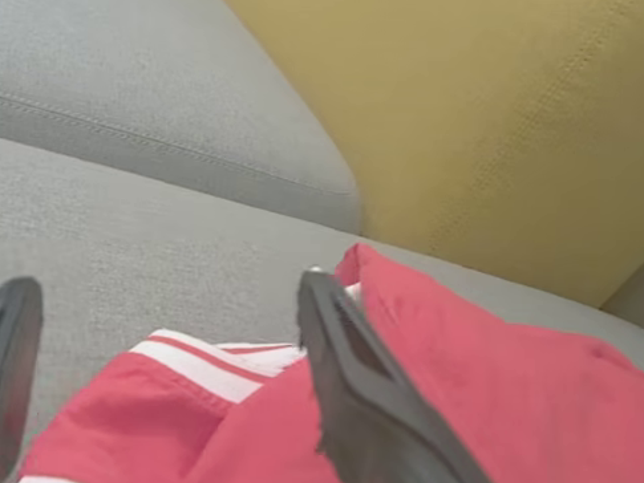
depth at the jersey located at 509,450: 29.1cm.
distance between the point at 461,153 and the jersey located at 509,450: 45.7cm.
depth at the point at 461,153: 70.8cm.
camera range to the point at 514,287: 62.6cm.
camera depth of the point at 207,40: 79.2cm.
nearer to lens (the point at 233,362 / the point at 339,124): The point at 233,362.
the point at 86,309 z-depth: 26.4cm.
